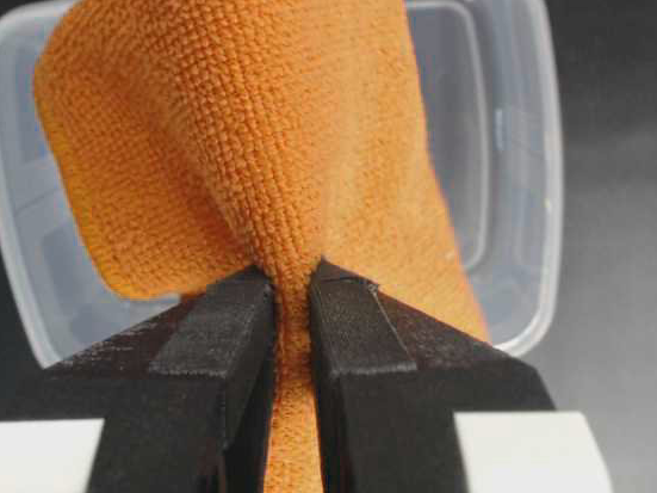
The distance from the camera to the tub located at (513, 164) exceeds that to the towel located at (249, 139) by 19.7 cm.
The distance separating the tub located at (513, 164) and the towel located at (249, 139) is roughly 22.1 cm.
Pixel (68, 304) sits 36.2 cm from the camera.
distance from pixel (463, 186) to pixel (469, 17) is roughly 7.5 cm
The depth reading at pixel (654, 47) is 33.4 cm.
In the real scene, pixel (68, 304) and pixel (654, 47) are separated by 29.3 cm, point to point.
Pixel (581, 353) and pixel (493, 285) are 5.8 cm apart.
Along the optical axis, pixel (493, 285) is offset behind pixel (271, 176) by 21.1 cm.
